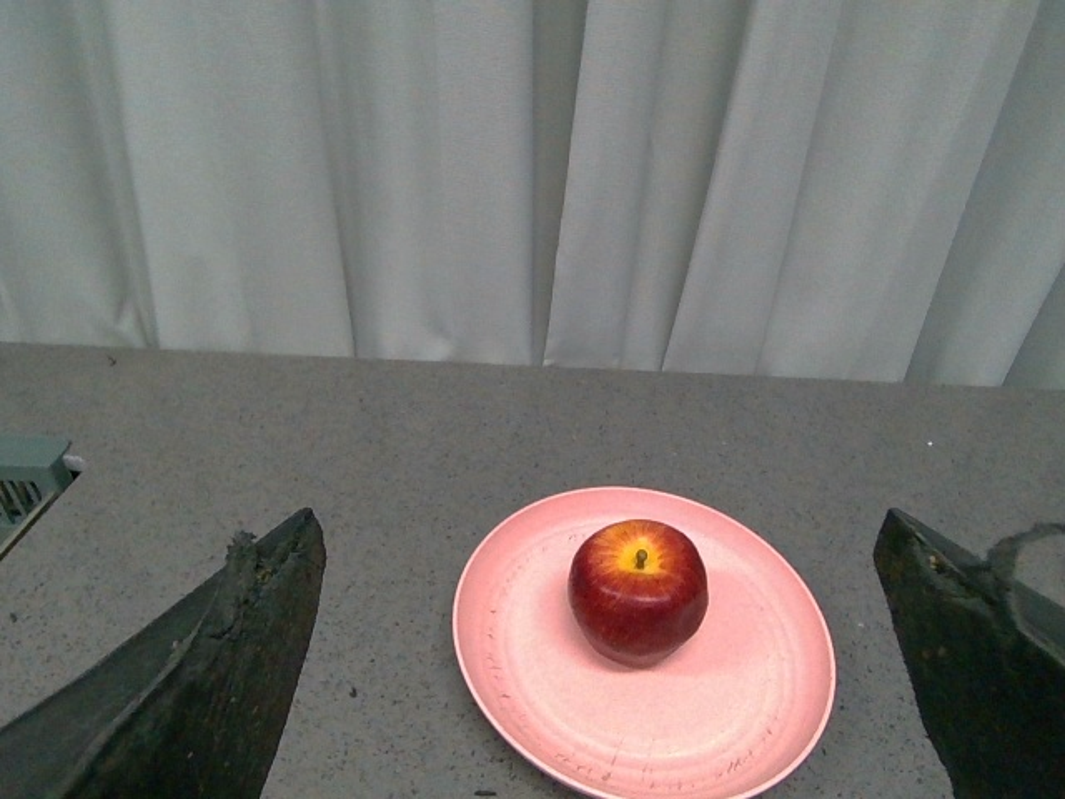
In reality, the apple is 7.8 cm wide.
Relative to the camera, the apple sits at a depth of 36.0 cm.
